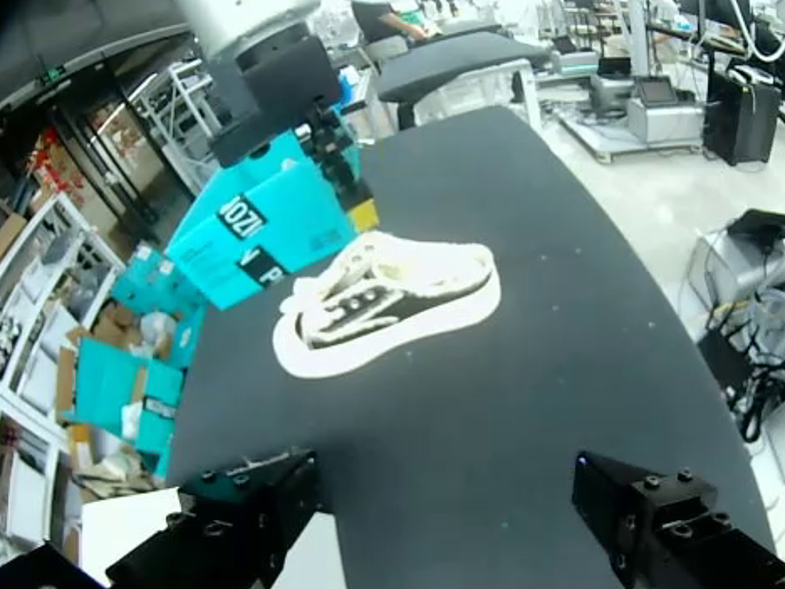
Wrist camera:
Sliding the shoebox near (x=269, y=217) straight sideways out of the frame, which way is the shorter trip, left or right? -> left
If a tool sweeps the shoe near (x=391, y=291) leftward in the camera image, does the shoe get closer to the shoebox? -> yes
